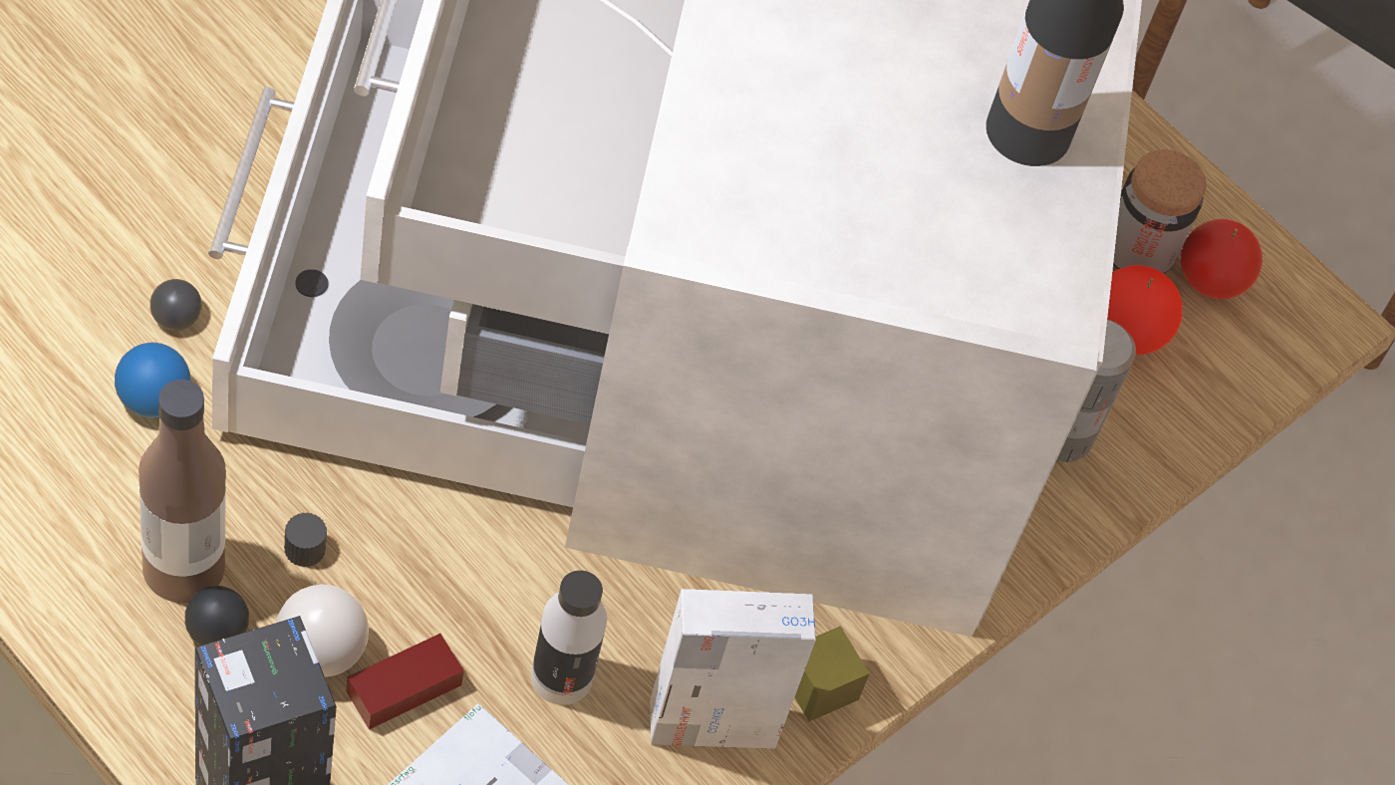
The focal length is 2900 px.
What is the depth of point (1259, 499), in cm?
320.7
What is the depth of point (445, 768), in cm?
203.0
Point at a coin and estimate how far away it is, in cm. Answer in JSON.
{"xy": [311, 283], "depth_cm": 225.8}
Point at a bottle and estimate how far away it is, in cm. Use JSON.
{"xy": [570, 640], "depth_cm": 203.4}
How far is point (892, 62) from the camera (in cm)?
200.6
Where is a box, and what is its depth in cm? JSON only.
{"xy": [731, 667], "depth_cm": 200.9}
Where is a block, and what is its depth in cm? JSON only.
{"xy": [405, 680], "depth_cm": 208.1}
